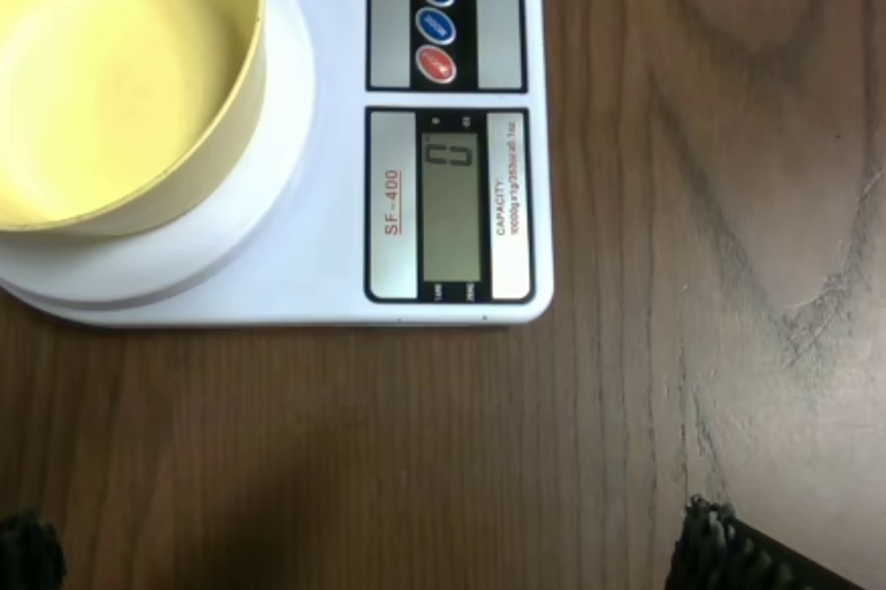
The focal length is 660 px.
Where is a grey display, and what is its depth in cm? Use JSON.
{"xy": [453, 173], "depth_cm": 22.2}
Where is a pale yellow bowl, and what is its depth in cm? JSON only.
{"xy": [55, 69], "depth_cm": 21.8}
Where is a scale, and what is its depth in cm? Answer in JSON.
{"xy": [372, 224], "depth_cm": 21.8}
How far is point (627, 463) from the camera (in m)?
0.214
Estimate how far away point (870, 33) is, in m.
0.232
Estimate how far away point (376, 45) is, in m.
0.231
